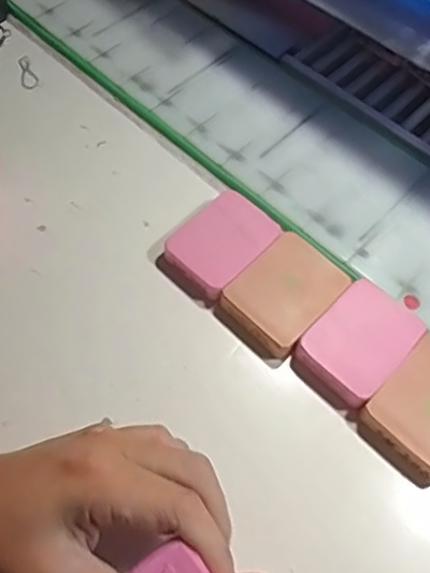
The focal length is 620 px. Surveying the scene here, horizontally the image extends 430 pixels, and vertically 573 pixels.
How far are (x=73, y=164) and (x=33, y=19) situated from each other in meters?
0.16

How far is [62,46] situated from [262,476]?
378 mm

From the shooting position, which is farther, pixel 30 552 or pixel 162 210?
pixel 162 210

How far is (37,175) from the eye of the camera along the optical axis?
17.53 inches

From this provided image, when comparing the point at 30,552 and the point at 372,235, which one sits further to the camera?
the point at 372,235

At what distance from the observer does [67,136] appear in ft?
1.52

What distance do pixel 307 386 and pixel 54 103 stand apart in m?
0.29

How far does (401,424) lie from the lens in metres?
0.38

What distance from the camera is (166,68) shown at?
494 mm

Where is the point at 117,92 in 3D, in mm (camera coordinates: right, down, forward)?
(-81, -161, 487)

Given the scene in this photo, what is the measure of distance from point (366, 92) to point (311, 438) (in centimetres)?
29.2

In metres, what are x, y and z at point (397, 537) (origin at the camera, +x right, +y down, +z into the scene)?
(0.095, 0.130, 0.361)

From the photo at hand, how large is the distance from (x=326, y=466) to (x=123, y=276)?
16.8cm

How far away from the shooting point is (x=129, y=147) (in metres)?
0.47

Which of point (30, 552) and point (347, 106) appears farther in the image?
point (347, 106)

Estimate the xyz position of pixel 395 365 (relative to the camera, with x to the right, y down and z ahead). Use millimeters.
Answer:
(104, 43, 386)

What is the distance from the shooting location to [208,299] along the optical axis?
41.0 cm

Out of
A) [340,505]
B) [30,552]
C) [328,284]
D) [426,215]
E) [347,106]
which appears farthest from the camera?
[347,106]

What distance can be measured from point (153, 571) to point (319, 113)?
13.93 inches

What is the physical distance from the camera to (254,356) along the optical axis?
0.40 m

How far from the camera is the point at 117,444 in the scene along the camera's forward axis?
287 mm

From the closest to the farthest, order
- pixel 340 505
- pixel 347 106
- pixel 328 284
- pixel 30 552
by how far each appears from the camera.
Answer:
pixel 30 552
pixel 340 505
pixel 328 284
pixel 347 106

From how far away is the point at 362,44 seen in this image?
0.53 meters
